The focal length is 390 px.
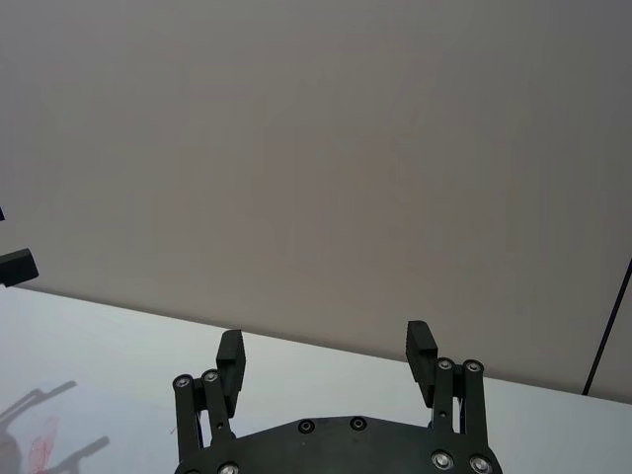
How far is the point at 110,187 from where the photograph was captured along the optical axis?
1.394ft

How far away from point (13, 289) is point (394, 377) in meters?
0.482

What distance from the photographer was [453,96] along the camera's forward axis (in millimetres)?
307

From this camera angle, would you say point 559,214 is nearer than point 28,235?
Yes

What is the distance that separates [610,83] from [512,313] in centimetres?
20.8

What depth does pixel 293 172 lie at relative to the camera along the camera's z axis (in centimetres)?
36.6

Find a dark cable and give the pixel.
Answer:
(607,331)

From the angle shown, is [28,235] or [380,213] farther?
[28,235]

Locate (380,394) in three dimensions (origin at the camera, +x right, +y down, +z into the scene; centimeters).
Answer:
(6.0, 15.0, 36.7)

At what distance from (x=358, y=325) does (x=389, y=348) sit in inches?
1.66

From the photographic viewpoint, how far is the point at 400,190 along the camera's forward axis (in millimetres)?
349

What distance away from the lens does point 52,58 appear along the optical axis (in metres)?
0.381

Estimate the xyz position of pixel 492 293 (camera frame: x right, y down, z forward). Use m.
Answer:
(0.165, 0.054, 0.367)

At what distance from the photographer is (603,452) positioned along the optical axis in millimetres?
324

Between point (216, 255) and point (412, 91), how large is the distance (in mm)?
258

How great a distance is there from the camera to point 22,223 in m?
0.477

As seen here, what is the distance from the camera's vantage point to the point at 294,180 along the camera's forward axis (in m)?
0.369
